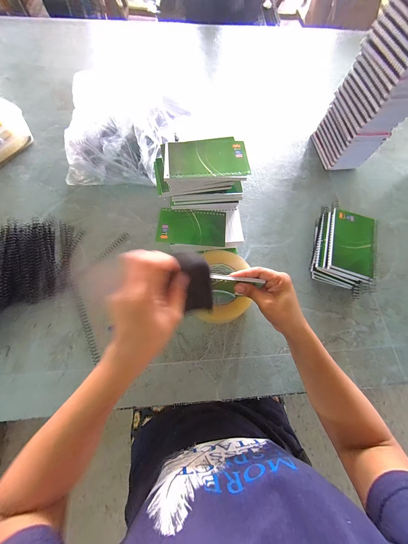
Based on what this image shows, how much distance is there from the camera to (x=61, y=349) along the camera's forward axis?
15.09 inches

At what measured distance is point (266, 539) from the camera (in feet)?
0.614

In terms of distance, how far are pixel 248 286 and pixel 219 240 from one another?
0.441 feet

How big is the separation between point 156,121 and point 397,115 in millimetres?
483

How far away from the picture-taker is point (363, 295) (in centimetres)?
43.2

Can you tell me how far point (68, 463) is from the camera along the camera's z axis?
0.734 ft

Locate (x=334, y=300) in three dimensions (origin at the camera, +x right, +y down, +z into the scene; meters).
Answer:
(0.259, 0.057, 0.424)

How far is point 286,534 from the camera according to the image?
18.9 cm

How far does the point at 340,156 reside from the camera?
51.0 centimetres

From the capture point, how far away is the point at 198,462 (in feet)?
0.929

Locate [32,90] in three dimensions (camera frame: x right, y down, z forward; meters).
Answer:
(-0.518, -0.549, 0.648)

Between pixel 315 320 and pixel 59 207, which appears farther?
pixel 59 207

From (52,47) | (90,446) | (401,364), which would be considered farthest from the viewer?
(52,47)

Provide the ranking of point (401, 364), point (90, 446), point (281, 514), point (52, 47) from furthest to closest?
point (52, 47) → point (401, 364) → point (90, 446) → point (281, 514)

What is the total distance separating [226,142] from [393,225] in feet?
1.474

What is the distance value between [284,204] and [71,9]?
59.68 inches

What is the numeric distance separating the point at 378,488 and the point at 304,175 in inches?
23.12

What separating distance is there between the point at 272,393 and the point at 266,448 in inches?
3.49

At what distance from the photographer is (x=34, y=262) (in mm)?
415

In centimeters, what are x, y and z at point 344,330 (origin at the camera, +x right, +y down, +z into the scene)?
(27.0, 11.2, 41.1)

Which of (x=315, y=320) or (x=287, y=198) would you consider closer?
(x=315, y=320)

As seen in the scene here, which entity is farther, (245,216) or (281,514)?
(245,216)

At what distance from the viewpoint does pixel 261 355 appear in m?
0.390
